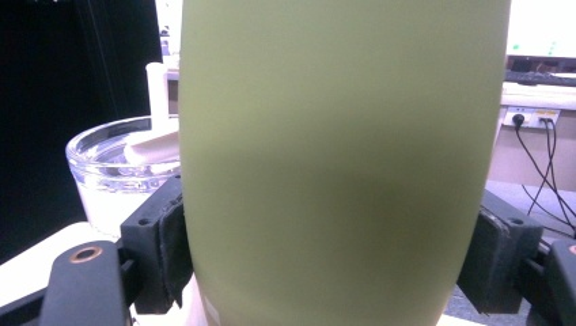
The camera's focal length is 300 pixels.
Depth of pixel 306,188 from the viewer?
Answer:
roughly 2.1 inches
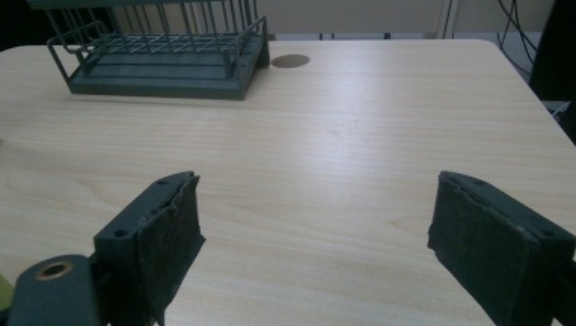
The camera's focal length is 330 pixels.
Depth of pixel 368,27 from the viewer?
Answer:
roughly 59.3 inches
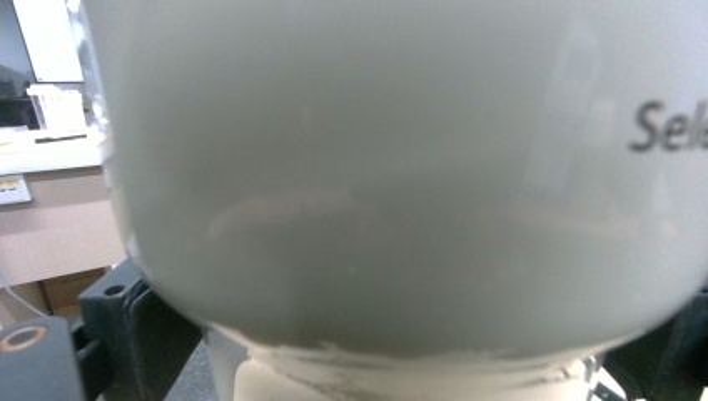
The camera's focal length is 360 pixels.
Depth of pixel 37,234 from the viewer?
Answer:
roughly 43.0 inches
